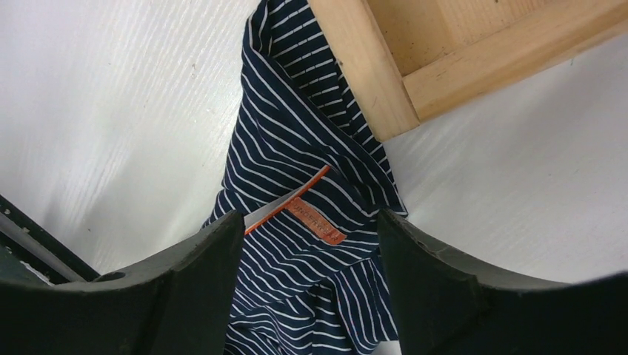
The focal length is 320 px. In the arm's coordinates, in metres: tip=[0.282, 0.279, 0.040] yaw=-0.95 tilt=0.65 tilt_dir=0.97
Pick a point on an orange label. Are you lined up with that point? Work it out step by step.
Orange label: at (299, 208)
Where the gripper would land if lowered straight down: (309, 214)
Gap right in the picture ≈ -0.003 m
Gap up in the picture ≈ 0.004 m
Picture right, in the arm's axes = (cos(yaw), sin(yaw)) = (cos(-0.95), sin(-0.95)) = (0.582, -0.813)
Picture up, in the arm's axes = (-sin(yaw), cos(yaw)) = (0.813, 0.582)
Move = gap right · picture right + gap up · picture up = -0.003 · (0.582, -0.813) + 0.004 · (0.813, 0.582) = (0.002, 0.005) m
Target = tip + move = (0.282, 0.279) + (0.002, 0.005) = (0.284, 0.284) m
Distance to move = √(0.002² + 0.005²) = 0.005 m
Lined up (within 0.02 m)? 0.005 < 0.02, so yes
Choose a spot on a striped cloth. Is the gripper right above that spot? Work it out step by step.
Striped cloth: at (310, 308)
Where the gripper would land if lowered straight down: (309, 214)
Gap right in the picture ≈ -0.004 m
Gap up in the picture ≈ -0.067 m
Picture right, in the arm's axes = (cos(yaw), sin(yaw)) = (cos(-0.95), sin(-0.95)) = (0.582, -0.813)
Picture up, in the arm's axes = (-sin(yaw), cos(yaw)) = (0.813, 0.582)
Move = gap right · picture right + gap up · picture up = -0.004 · (0.582, -0.813) + (-0.067) · (0.813, 0.582) = (-0.057, -0.036) m
Target = tip + move = (0.282, 0.279) + (-0.057, -0.036) = (0.225, 0.243) m
Distance to move = √((-0.057)² + (-0.036)²) = 0.067 m
Lined up (within 0.02 m)? 0.067 ≥ 0.02, so no
